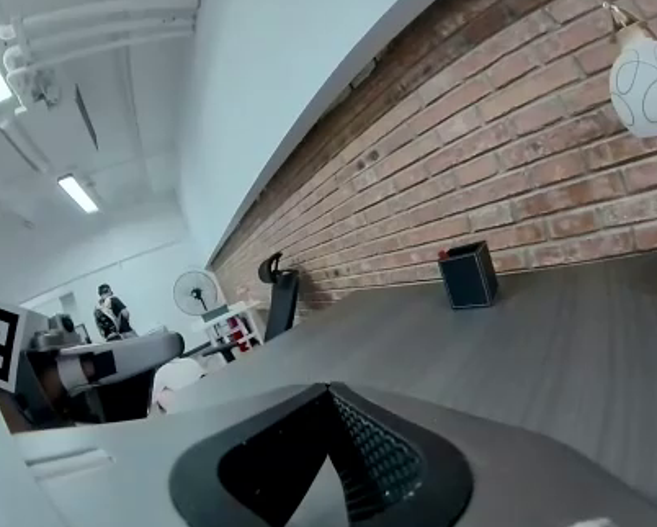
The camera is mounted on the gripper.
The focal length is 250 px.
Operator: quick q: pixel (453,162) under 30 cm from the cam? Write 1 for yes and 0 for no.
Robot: 0
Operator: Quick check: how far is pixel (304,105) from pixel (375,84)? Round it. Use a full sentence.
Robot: The straight-line distance between pixel (304,105) and pixel (375,84) is 23 cm.
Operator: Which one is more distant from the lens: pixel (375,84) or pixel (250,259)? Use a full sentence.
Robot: Given pixel (375,84) and pixel (250,259), the farther one from the lens is pixel (250,259).
